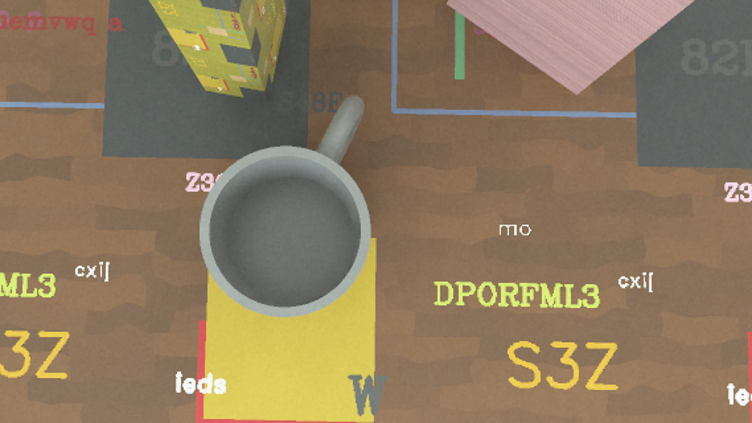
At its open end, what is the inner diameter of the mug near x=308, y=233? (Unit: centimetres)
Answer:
6.6 cm
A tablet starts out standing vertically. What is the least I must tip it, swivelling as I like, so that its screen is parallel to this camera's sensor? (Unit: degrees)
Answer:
83°
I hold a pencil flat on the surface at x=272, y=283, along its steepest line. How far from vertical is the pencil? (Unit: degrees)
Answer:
90°
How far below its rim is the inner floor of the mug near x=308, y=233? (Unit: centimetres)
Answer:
5.7 cm
